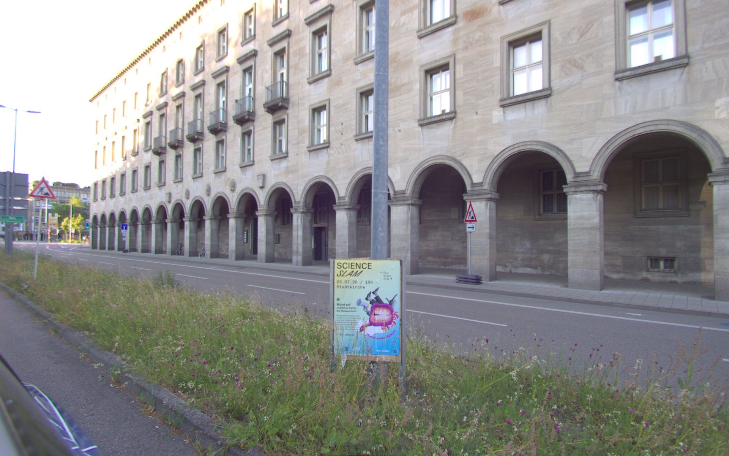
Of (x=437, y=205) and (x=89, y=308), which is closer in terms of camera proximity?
(x=89, y=308)

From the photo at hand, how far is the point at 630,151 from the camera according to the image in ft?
47.0

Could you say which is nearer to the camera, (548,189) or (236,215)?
(548,189)

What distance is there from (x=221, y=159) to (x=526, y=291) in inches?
956

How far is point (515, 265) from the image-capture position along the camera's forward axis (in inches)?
671

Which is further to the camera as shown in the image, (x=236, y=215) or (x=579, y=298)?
(x=236, y=215)

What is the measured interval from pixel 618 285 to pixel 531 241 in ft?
13.2

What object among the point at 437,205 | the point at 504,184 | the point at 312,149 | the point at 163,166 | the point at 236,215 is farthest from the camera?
the point at 163,166

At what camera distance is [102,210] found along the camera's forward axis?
47801mm

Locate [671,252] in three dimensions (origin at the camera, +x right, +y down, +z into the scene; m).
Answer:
(11.12, 0.90, 13.46)

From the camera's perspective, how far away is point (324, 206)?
26.0 metres

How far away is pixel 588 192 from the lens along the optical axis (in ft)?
40.1

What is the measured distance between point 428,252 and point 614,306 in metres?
10.5

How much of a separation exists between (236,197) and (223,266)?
5.05 meters

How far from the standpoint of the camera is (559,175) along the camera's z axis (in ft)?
52.6

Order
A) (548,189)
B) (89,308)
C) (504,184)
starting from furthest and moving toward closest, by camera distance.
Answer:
(504,184)
(548,189)
(89,308)

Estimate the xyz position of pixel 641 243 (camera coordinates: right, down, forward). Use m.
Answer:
(10.49, 0.59, 14.04)

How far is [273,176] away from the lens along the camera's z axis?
23629mm

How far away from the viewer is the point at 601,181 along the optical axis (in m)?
12.2

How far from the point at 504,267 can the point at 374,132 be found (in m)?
15.5

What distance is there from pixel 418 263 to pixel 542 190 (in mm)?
6242

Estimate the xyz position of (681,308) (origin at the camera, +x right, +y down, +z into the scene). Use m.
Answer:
(7.93, 1.95, 9.31)

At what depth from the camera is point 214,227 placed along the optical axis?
29.2 metres
